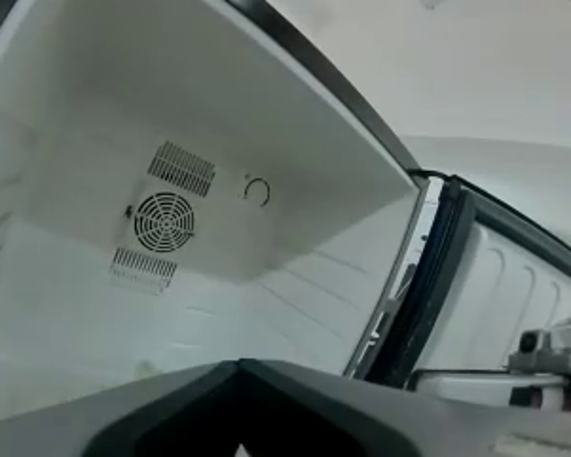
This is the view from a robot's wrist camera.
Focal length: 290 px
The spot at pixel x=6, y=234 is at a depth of 0.23 meters.
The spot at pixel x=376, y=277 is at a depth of 0.34 meters.
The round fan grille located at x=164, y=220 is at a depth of 0.36 meters.
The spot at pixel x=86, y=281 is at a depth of 0.31 meters.
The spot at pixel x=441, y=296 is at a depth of 0.30 meters.
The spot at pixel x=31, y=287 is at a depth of 0.27 meters.
